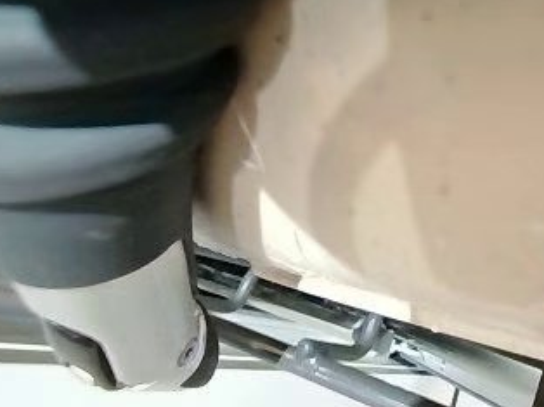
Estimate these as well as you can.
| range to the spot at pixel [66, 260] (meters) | 0.078 |
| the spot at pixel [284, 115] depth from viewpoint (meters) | 0.079 |
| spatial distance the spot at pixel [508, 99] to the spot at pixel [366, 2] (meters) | 0.021 |
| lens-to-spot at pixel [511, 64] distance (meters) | 0.062 |
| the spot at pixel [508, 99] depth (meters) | 0.063 |
